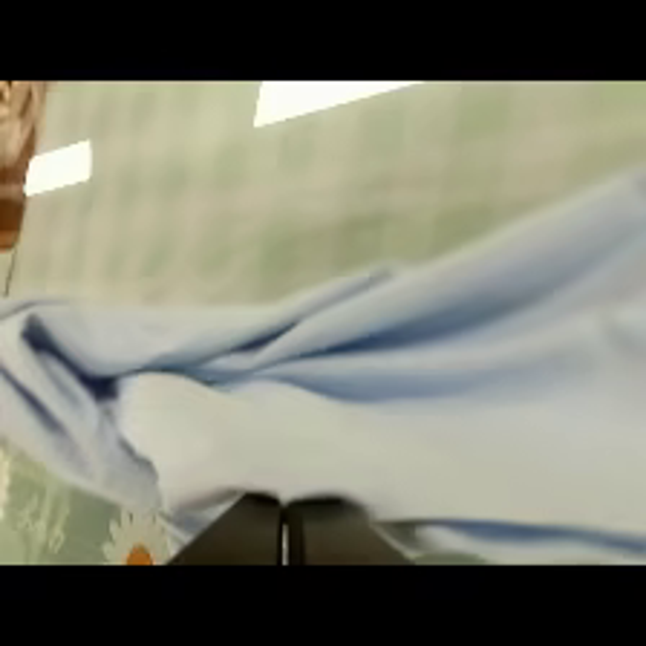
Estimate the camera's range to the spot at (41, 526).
681 millimeters.

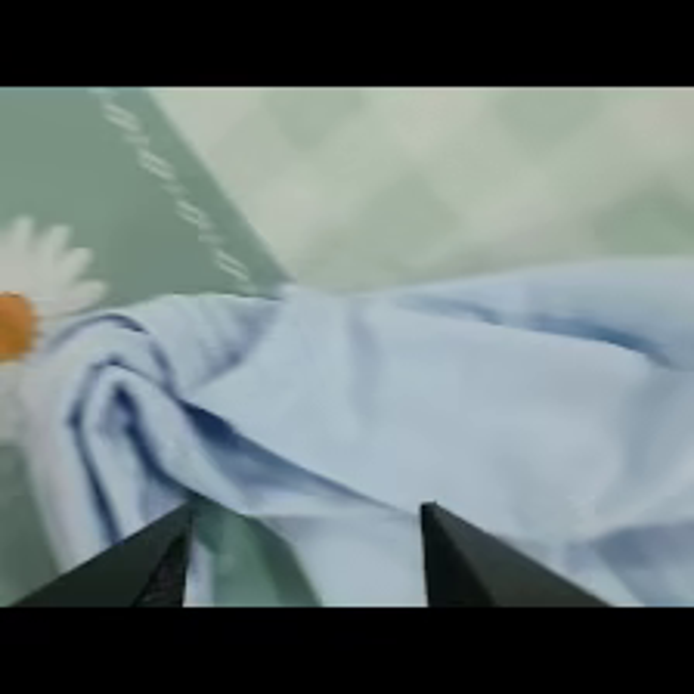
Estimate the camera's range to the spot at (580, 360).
325 millimeters.

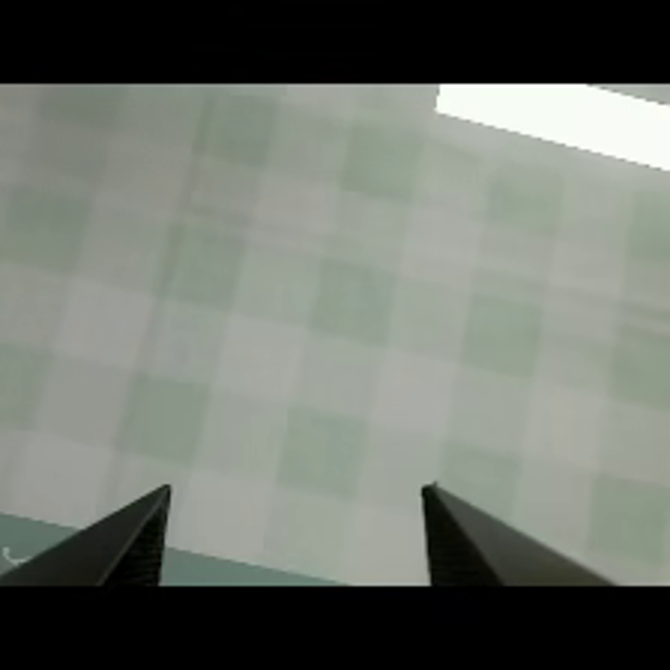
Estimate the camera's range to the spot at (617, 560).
348 millimeters.

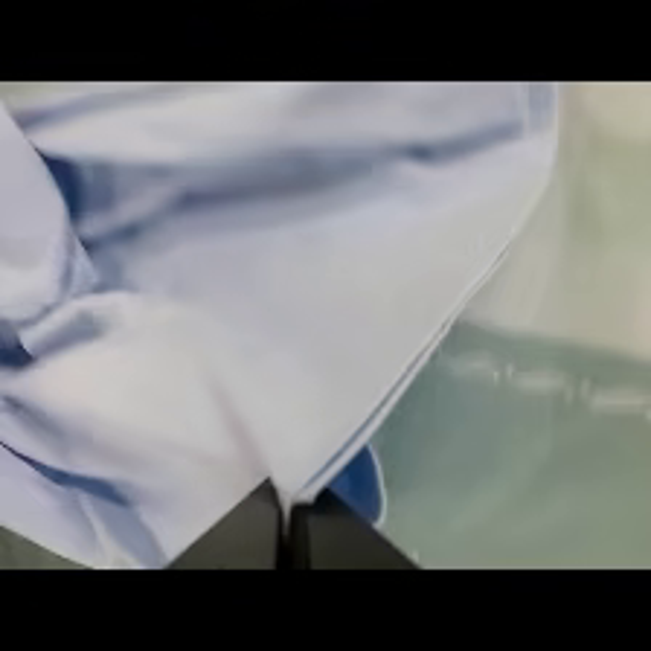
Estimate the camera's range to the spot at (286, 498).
176 millimeters.

